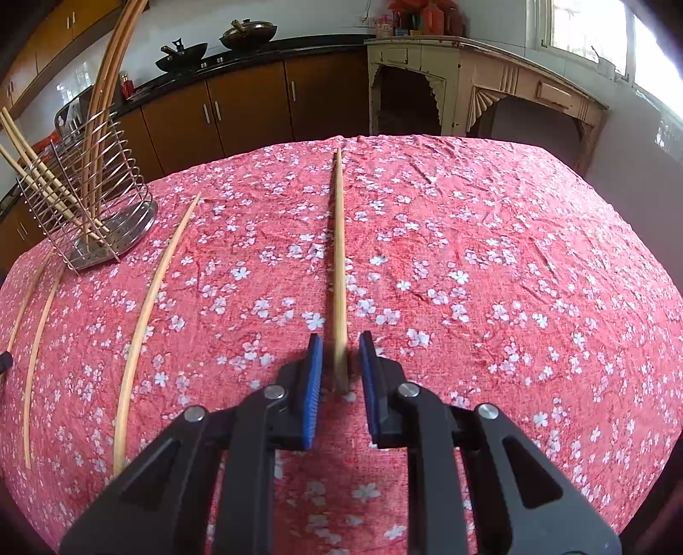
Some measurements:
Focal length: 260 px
> Please report the distance between the lens and the spot at pixel x=415, y=308.
[A] 23.7 centimeters
[B] 14.2 centimeters
B
> From where this photo was taken, how far away is the spot at pixel x=336, y=314?
[A] 21.1 centimeters
[B] 31.9 centimeters
[C] 14.0 centimeters
C
> Report the depth value at the spot at pixel x=228, y=421.
[A] 12.6 centimeters
[B] 6.5 centimeters
B
> If I'm looking through this camera, how far away is the spot at pixel x=436, y=253?
[A] 37.2 centimeters
[B] 178.8 centimeters
[C] 81.5 centimeters
[D] 16.9 centimeters
D
> From where the camera stands, is the spot at pixel x=248, y=369 or the spot at pixel x=153, y=190 closer?
[A] the spot at pixel x=248, y=369
[B] the spot at pixel x=153, y=190
A
> How far back from the lens is the spot at pixel x=157, y=276?
[A] 8.9 centimeters
[B] 15.9 centimeters
B
